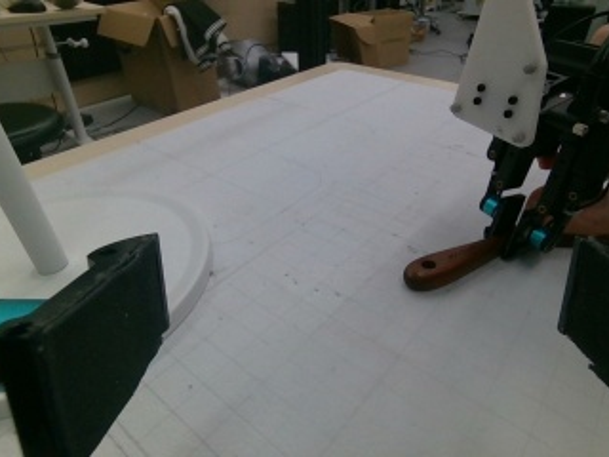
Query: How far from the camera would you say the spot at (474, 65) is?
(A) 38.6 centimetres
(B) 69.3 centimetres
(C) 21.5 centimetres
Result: (C)
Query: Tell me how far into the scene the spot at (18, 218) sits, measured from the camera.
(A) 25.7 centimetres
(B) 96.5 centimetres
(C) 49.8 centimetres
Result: (A)
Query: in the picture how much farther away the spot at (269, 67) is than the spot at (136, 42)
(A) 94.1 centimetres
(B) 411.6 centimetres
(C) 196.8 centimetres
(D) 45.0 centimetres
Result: (D)
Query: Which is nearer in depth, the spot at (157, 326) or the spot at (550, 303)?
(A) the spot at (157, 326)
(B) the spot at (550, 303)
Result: (A)
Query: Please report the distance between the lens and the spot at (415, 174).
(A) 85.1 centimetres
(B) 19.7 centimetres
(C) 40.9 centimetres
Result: (C)
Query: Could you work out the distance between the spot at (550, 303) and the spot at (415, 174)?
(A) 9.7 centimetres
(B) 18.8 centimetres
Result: (B)
